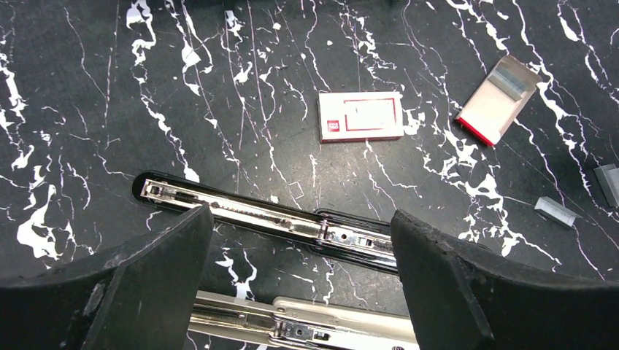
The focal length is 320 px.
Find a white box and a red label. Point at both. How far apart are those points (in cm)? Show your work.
White box: pixel (360, 116), depth ≈ 26.0 cm
Red label: pixel (331, 123), depth ≈ 25.7 cm
Offset across the image ≈ 2.5 cm
Depth offset = 26.0 − 25.7 = 0.3 cm
Distance = √(offset across the image² + depth offset²) = √(2.5² + 0.3²) = 2.5 cm
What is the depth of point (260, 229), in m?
0.23
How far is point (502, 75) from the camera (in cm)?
27.1
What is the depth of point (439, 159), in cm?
27.0
